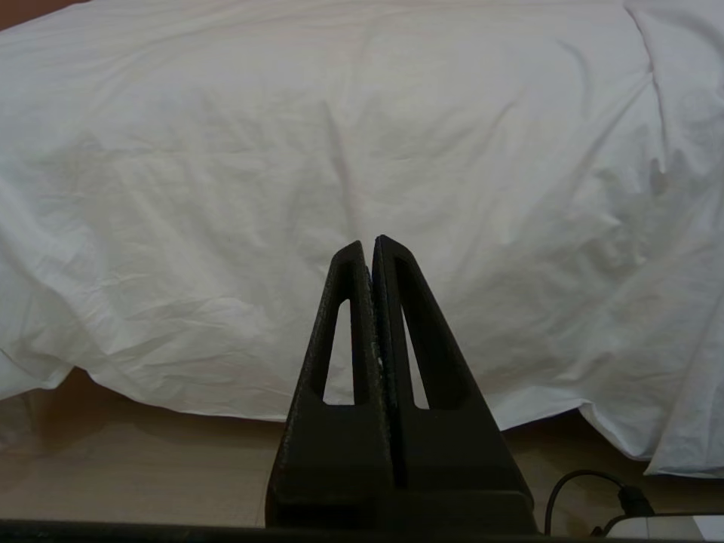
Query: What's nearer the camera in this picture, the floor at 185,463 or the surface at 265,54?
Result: the surface at 265,54
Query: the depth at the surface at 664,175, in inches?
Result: roughly 18.7 inches
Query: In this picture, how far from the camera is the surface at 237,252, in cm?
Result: roughly 52.3 centimetres
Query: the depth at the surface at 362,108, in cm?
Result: roughly 50.3 centimetres
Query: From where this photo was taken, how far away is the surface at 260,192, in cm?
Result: roughly 51.4 centimetres
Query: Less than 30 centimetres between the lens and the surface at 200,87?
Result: no
